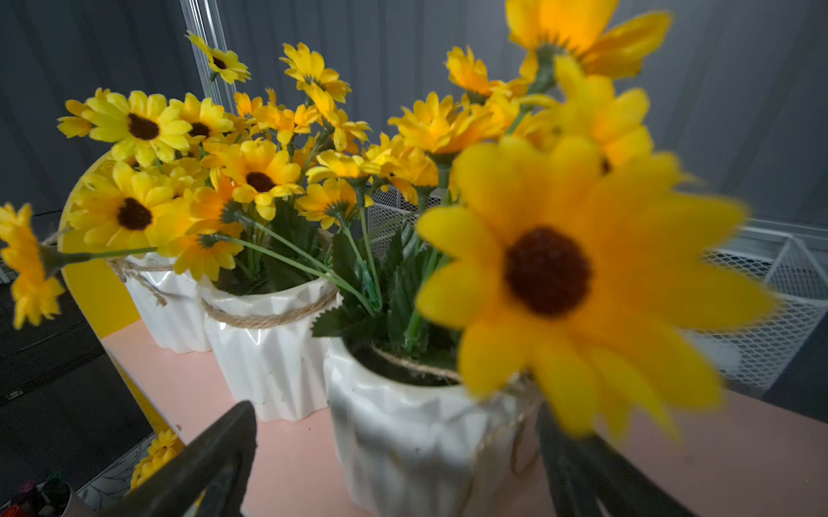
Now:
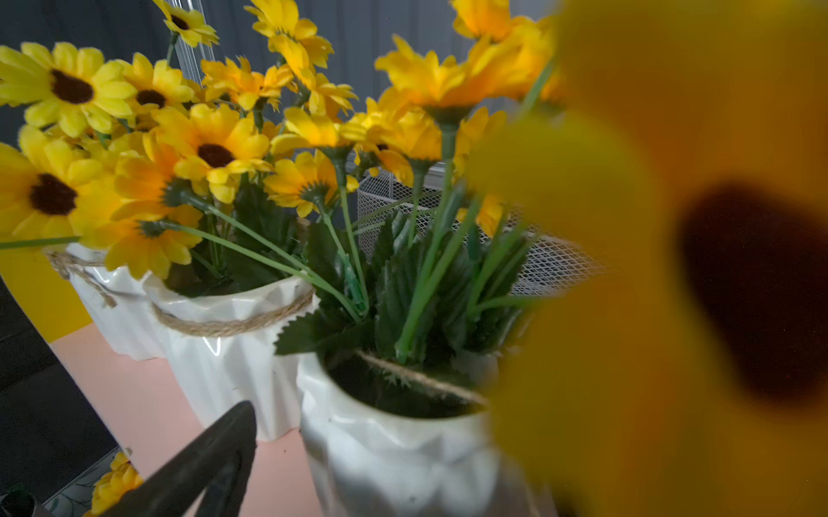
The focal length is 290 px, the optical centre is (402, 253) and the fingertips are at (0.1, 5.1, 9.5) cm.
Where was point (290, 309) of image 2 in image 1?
[316, 306]
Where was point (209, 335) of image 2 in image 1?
[251, 327]
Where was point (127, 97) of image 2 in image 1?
[185, 133]
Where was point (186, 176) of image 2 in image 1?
[241, 200]
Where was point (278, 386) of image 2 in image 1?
[305, 371]
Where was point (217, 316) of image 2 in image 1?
[258, 311]
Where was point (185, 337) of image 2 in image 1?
[231, 329]
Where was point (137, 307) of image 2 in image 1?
[181, 306]
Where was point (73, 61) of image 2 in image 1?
[144, 106]
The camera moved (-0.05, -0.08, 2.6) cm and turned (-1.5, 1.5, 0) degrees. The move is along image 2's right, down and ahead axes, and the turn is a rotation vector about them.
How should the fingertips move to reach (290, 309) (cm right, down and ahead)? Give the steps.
In image 1: (316, 306)
Lens distortion: small
Without the rotation = (316, 306) rotated by (1.5, -1.5, 0) degrees = (308, 299)
Shift in x = 308 − 290 = 18 px
Pixels from centre = 308 − 402 = -94 px
Depth = (focal length × move right − pixels from centre × move ahead) ÷ shift = (290 × (-0.05) − (-94) × 2.6) ÷ 18 = (-14.5 − (-244.4)) ÷ 18 = 229.9 ÷ 18 = 12.8 cm
Right of the camera ≈ -4.9 cm
Down from the camera ≈ 2.3 cm
Offset = (right, down, depth) − fingertips = (-4.9, 2.3, 12.8) − (0.1, 5.1, 9.5) = (-5.0, -2.8, 3.3) cm
Between the fingers? no
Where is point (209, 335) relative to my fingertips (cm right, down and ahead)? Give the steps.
In image 1: (251, 327)
Lens distortion: small
Without the rotation = (251, 327) rotated by (1.5, -1.5, 0) degrees = (242, 320)
Shift in x = 242 − 209 = 33 px
Pixels from centre = 242 − 402 = -160 px
Depth = (focal length × move right − pixels from centre × move ahead) ÷ shift = (290 × (-0.05) − (-160) × 2.6) ÷ 33 = (-14.5 − (-416)) ÷ 33 = 401.5 ÷ 33 = 12.2 cm
Right of the camera ≈ -8.1 cm
Down from the camera ≈ 3.2 cm
Offset = (right, down, depth) − fingertips = (-8.1, 3.2, 12.2) − (0.1, 5.1, 9.5) = (-8.2, -1.9, 2.7) cm
Between the fingers? no
